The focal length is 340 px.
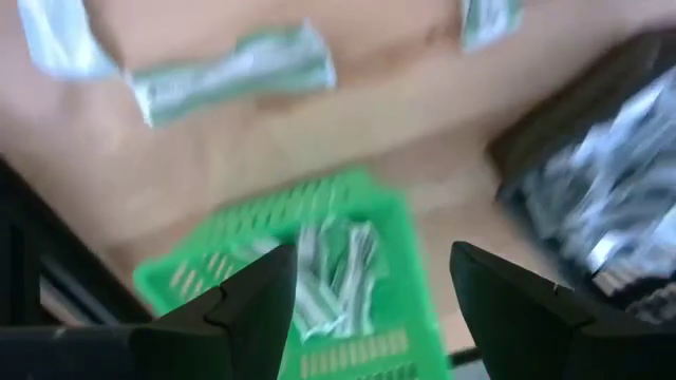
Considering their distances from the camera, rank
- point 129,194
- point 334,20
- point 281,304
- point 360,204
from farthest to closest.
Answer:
point 129,194, point 334,20, point 360,204, point 281,304

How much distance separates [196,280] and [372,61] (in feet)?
0.428

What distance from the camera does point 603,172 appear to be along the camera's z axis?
14.6 centimetres

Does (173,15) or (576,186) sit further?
(576,186)

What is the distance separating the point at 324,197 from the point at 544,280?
88 mm

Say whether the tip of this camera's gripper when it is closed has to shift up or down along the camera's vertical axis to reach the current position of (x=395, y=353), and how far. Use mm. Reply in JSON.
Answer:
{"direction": "down", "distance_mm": 83}

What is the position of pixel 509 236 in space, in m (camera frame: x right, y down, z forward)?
(0.102, 0.026, 0.206)

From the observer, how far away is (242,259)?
0.643 ft

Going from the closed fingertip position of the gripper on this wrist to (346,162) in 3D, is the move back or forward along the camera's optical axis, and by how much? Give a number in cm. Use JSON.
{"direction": "forward", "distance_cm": 6.5}

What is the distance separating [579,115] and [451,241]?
9.5 cm

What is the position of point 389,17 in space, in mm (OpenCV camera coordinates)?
(20, -74, 143)

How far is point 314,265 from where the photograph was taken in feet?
0.645

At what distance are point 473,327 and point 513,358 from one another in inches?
0.72

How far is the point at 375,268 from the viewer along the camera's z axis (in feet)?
0.665

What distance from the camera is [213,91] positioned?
14.7cm

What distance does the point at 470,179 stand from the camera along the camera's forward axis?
0.185 m

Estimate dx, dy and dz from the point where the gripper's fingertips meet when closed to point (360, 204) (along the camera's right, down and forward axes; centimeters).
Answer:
(-0.3, -1.5, 1.2)

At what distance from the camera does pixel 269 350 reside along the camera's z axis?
0.261 feet

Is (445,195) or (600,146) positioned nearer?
(600,146)

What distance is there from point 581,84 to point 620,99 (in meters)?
0.031

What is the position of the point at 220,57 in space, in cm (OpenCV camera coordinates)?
(-5.2, -5.8, 14.5)

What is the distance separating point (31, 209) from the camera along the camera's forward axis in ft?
0.537

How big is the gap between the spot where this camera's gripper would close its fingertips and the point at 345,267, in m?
0.090

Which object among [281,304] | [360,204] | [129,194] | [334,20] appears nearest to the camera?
[281,304]

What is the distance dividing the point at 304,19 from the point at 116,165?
0.114 meters

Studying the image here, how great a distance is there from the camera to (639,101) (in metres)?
0.125

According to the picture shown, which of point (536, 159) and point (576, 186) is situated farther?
point (576, 186)
